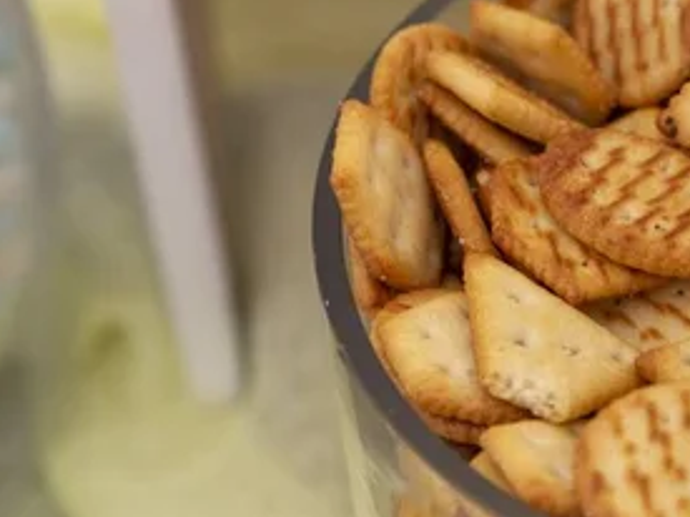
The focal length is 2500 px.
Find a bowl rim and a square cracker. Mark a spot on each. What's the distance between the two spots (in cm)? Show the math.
Bowl rim: pixel (425, 435), depth ~ 48.4 cm
Square cracker: pixel (385, 199), depth ~ 51.2 cm
Gap across the image ~ 4.7 cm
Depth gap = 51.2 - 48.4 = 2.8 cm
Distance = sqrt(gap across the image**2 + depth gap**2) = sqrt(4.7**2 + 2.8**2) = 5.5 cm
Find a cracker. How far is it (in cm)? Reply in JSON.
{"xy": [643, 204], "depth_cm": 50.4}
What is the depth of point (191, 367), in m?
0.80
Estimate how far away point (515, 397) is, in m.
0.49
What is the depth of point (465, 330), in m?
0.50
